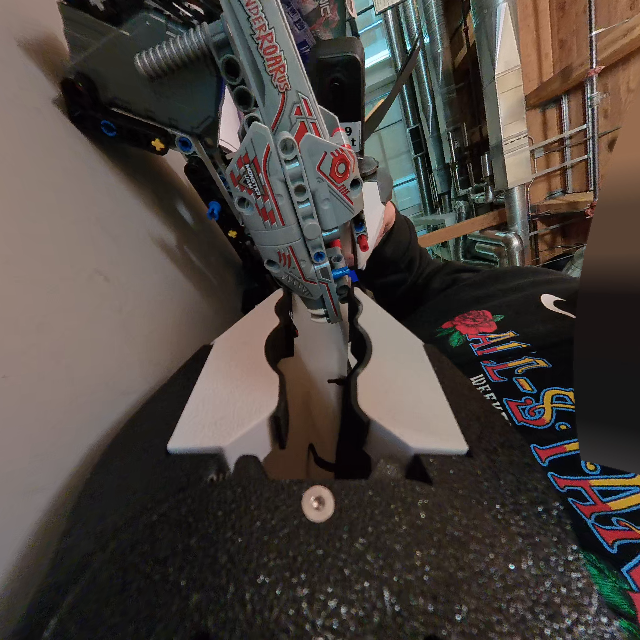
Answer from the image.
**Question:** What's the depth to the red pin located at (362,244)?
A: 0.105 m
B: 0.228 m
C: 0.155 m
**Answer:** C: 0.155 m

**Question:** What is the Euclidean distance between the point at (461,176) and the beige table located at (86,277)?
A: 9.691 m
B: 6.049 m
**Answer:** B: 6.049 m

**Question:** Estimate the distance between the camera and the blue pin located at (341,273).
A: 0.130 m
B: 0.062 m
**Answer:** A: 0.130 m

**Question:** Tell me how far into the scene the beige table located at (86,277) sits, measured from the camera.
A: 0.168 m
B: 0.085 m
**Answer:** B: 0.085 m

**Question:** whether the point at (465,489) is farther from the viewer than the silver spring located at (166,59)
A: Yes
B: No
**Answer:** B: No

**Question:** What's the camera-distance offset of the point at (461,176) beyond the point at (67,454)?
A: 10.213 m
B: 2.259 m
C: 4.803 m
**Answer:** C: 4.803 m

